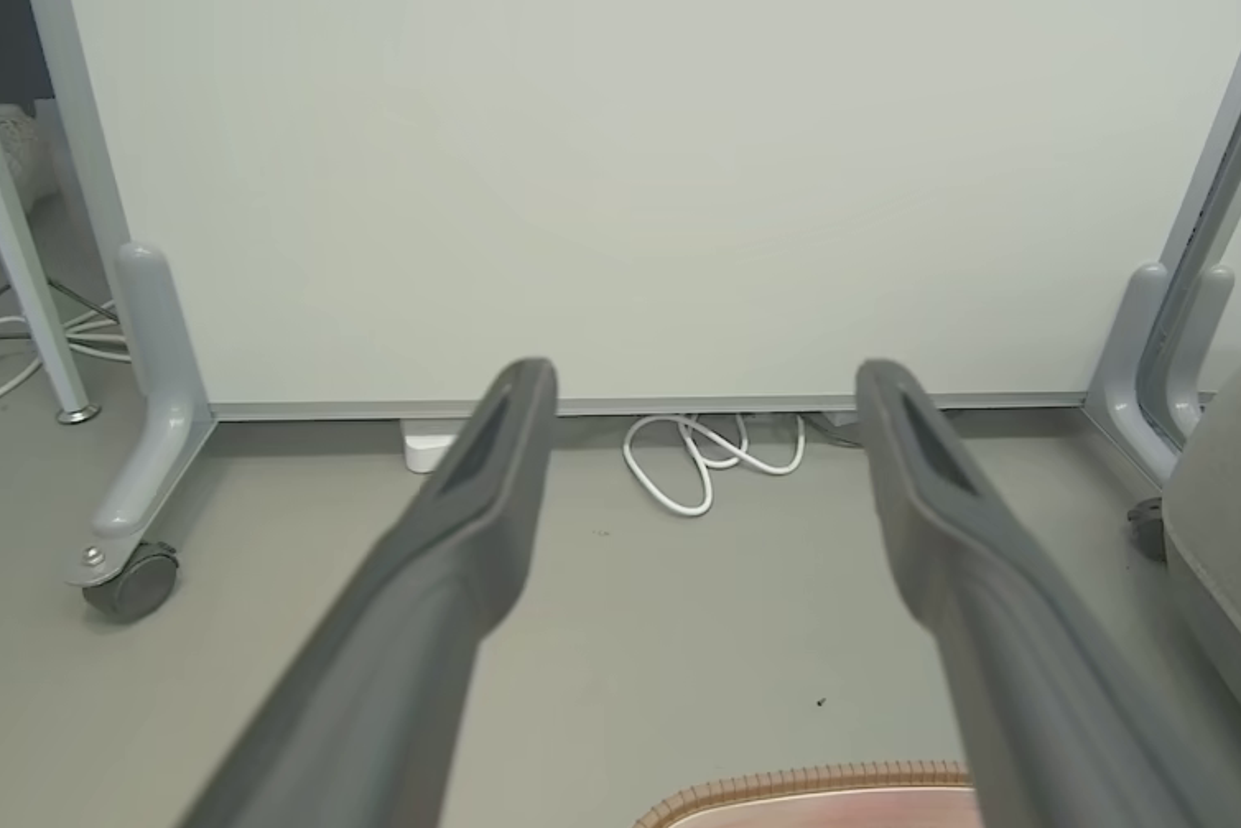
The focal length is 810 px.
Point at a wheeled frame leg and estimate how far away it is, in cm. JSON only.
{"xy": [124, 570], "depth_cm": 60.9}
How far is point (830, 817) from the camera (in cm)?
42.1
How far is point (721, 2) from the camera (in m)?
0.63
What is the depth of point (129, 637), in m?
0.61
